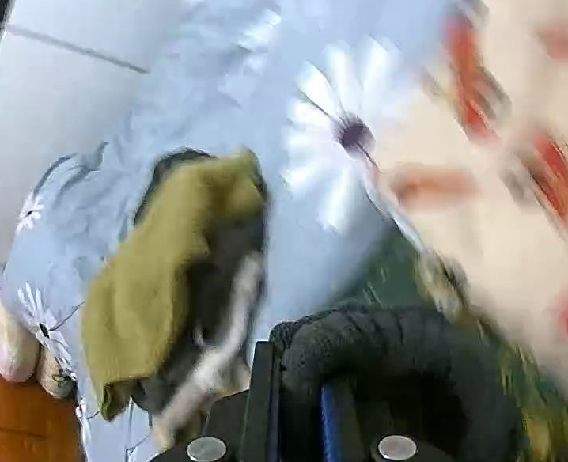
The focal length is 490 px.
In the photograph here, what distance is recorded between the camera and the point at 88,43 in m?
1.549

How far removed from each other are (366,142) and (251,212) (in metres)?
0.190

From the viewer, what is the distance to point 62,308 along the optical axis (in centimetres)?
112.5

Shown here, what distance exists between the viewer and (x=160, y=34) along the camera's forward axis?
161.8 centimetres

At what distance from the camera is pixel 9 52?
145.9cm

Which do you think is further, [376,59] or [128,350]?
[128,350]

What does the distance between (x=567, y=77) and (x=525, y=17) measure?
53mm

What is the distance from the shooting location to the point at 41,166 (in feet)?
5.858

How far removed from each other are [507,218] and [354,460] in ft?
0.667

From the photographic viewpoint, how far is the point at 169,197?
0.644 m

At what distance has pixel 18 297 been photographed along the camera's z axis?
1196 mm

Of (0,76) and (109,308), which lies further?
(0,76)

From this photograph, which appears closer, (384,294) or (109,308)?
(384,294)

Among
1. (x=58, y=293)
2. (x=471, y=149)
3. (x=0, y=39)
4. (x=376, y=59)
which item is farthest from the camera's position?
(x=0, y=39)

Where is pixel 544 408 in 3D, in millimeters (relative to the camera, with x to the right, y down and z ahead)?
(190, 130, 303)

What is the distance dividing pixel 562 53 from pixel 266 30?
23.59 inches

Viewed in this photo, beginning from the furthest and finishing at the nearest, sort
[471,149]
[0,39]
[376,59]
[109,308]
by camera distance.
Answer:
[0,39] → [109,308] → [376,59] → [471,149]

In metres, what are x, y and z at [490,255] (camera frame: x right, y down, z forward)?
(0.112, 0.013, 0.247)

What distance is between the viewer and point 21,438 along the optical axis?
4.245ft

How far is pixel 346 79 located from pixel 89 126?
1.517m

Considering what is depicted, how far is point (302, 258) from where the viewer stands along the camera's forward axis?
20.73 inches

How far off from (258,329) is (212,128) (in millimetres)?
441

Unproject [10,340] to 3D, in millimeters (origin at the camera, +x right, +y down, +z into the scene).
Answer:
(-858, 344, 1330)
